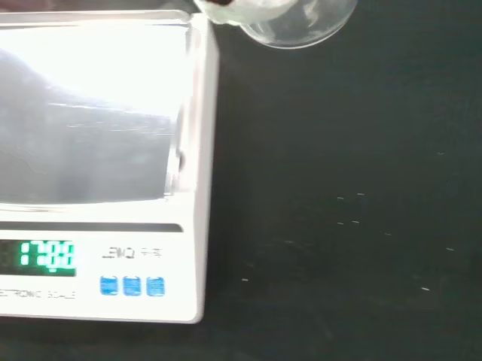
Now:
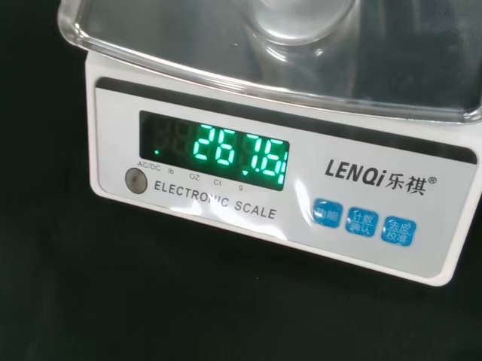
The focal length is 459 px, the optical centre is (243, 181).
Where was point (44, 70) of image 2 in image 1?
out of view
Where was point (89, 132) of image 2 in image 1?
out of view
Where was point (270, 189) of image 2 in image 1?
[68, 277]
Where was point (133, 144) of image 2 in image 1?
out of view
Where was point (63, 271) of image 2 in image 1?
out of view
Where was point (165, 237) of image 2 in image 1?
[3, 336]
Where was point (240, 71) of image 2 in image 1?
[29, 200]
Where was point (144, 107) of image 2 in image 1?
out of view
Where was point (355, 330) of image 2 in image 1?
out of view
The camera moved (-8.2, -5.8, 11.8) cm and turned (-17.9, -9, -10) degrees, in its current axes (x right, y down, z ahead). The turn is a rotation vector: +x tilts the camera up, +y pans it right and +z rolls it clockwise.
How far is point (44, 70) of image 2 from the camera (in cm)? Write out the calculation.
Same point in image 1: out of view, so can't triangulate
Estimated depth ≈ 29.3 cm
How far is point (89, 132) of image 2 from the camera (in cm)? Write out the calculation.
Same point in image 1: out of view, so can't triangulate
Estimated depth ≈ 24.1 cm
